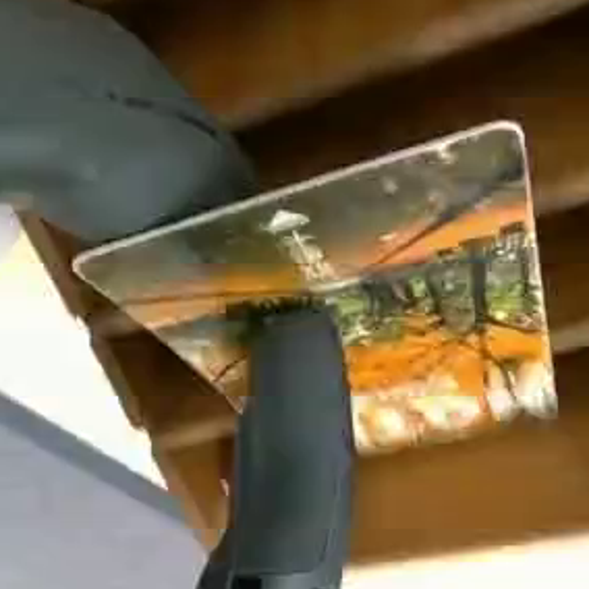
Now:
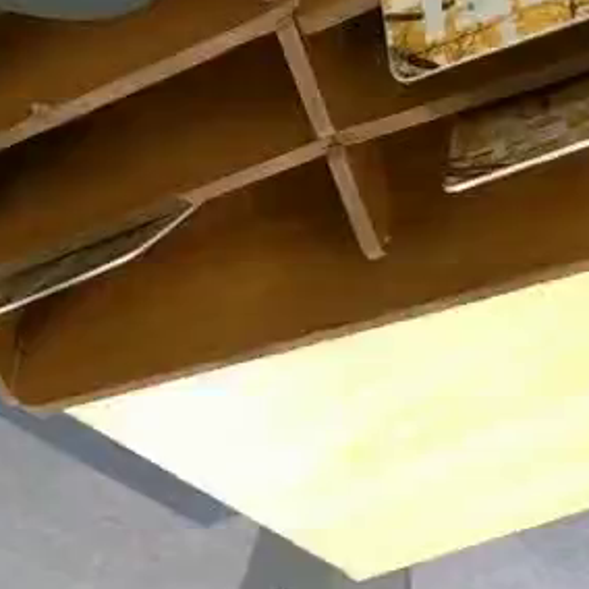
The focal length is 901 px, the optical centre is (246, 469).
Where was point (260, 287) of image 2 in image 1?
[555, 450]
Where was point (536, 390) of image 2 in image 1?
out of view
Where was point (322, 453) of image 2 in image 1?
hidden
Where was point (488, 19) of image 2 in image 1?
out of view
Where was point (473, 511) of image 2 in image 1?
[582, 588]
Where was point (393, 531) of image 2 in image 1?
out of view
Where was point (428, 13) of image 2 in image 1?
out of view
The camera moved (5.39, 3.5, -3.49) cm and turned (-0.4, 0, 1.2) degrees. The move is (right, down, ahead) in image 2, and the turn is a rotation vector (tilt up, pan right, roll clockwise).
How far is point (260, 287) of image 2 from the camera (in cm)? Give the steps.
Same point in image 1: (555, 450)
Lens distortion: small
Without the rotation = (555, 450) rotated by (0.4, 0, -1.2) degrees = (555, 437)
Shift in x = 555 − 260 = 295 px
Pixels from centre = 555 − 246 = 309 px
Depth = (focal length × move right − pixels from centre × move ahead) ÷ shift = (901 × 5.39 − 309 × (-3.49)) ÷ 295 = (4856.39 − (-1078.41)) ÷ 295 = 5934.8 ÷ 295 = 20.1 cm
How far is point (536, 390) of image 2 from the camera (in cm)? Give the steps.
Same point in image 1: out of view, so can't triangulate
Estimated depth ≈ 42.1 cm
